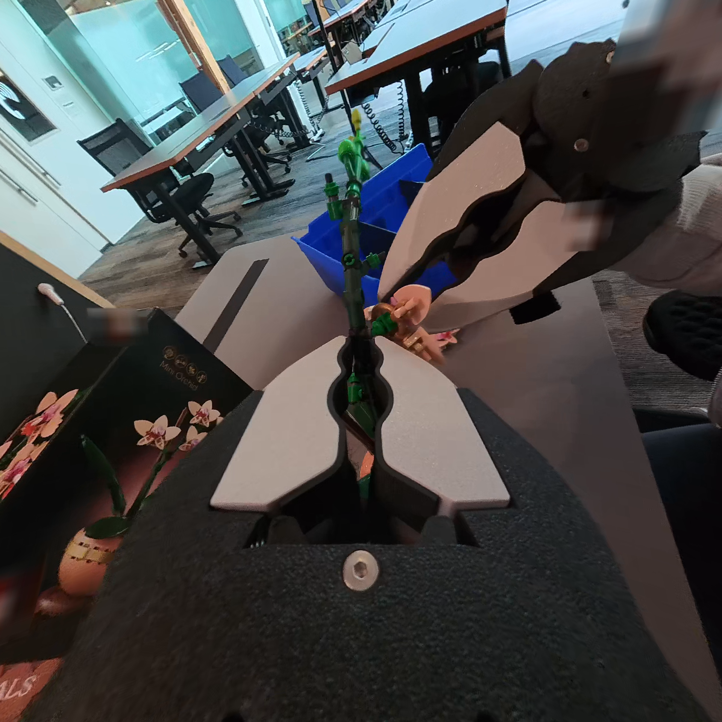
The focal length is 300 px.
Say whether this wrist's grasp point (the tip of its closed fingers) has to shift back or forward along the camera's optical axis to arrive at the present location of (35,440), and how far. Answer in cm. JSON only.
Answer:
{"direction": "forward", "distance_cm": 5.8}

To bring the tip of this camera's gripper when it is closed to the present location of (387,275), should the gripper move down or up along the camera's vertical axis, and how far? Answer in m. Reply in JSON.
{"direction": "up", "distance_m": 0.029}

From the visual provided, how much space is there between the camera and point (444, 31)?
47.00 inches

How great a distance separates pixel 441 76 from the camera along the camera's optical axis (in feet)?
5.718

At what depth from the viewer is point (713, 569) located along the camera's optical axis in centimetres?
26.3

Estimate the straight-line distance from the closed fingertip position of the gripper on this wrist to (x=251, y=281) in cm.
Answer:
58.6

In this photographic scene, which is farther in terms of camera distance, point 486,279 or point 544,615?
point 486,279

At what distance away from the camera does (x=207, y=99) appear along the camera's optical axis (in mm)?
3010

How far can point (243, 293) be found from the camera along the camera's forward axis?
633 mm

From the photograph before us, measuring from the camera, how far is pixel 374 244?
472 millimetres

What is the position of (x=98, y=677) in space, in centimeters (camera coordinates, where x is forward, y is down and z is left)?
(4.0, 4.2, 3.4)

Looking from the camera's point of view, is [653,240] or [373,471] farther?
[653,240]

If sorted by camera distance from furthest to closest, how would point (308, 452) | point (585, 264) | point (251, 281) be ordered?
1. point (251, 281)
2. point (585, 264)
3. point (308, 452)

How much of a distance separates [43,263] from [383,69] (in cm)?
155.7

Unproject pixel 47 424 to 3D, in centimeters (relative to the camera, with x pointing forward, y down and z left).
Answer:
(20.9, 4.4, 21.6)

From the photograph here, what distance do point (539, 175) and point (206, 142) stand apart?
9.203ft

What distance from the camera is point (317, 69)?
351.3 centimetres

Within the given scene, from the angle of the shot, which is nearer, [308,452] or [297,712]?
[297,712]

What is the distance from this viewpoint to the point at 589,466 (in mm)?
247

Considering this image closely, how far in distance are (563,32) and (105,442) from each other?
15.370 feet

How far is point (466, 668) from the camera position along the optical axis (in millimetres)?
40

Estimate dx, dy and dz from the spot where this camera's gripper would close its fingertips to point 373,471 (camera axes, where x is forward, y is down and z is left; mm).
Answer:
(-61, 39, -3)

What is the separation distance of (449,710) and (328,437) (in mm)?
52

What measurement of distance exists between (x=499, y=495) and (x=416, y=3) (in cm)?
322.8

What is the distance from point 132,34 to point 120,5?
27.0 cm

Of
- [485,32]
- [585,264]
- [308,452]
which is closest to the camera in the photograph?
[308,452]

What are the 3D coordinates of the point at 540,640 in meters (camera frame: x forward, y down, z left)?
(0.042, 0.039, -0.025)
